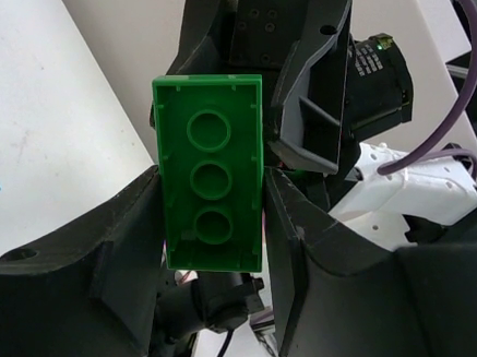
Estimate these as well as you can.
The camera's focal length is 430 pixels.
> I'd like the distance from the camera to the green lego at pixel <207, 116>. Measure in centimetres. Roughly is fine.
About 14 centimetres.
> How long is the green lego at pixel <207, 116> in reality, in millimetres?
close to 66 millimetres
